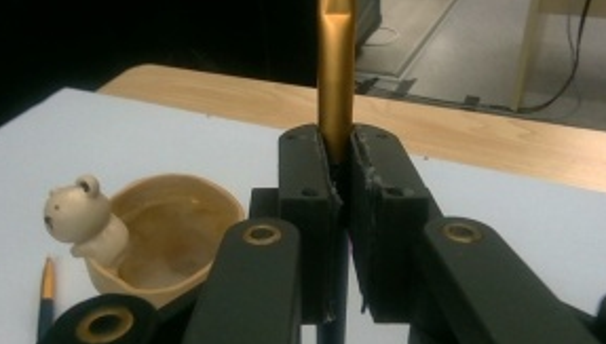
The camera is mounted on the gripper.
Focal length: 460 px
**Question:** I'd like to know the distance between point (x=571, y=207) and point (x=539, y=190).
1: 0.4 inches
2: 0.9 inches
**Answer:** 2

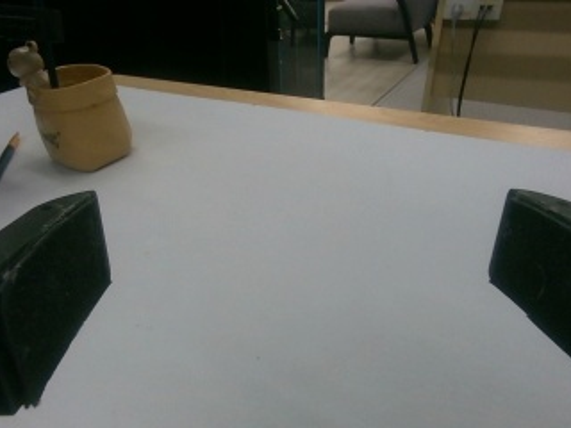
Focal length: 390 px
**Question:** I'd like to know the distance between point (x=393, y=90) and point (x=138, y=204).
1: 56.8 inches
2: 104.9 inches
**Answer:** 2

